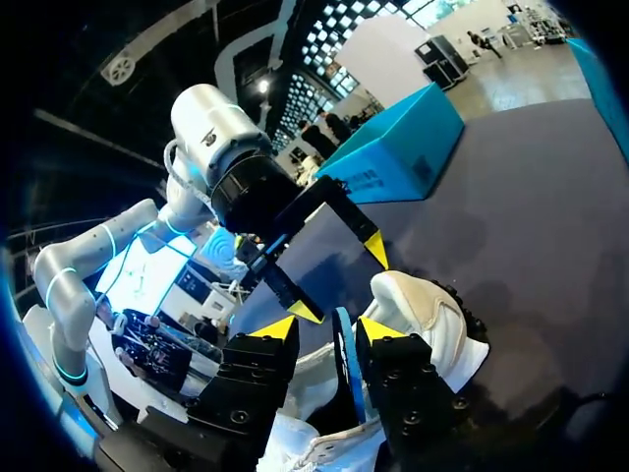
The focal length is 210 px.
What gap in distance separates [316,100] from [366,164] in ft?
24.14

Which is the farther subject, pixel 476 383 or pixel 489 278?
pixel 489 278

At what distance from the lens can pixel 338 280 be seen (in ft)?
1.32

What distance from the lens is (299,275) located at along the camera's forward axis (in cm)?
57.2

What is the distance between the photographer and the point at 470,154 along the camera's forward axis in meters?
0.32

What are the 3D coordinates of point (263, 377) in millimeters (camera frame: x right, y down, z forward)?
(-24, 51, 63)

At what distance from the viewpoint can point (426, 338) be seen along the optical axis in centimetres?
10.3

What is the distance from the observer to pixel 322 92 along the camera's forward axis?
5757mm

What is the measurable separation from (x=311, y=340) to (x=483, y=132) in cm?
56.3

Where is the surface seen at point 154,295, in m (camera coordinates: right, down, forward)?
(-1.495, 0.461, 1.270)

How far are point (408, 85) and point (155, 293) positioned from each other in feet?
20.67

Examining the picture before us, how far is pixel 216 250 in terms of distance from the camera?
9.357 feet

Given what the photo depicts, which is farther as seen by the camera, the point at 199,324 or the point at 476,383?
the point at 199,324

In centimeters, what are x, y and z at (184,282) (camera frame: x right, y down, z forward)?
(-315.0, 89.0, 366.7)

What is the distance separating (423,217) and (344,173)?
0.789 ft

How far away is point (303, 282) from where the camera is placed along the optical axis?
0.52 m

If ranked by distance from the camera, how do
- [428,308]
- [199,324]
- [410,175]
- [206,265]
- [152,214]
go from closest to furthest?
[428,308] → [410,175] → [152,214] → [199,324] → [206,265]

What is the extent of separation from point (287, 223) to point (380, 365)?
163mm

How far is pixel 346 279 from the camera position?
38.3 centimetres

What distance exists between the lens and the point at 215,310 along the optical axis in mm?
3911

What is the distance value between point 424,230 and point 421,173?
0.12 meters

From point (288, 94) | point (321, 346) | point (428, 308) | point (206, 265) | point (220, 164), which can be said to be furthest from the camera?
point (288, 94)

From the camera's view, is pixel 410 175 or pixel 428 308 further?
pixel 410 175
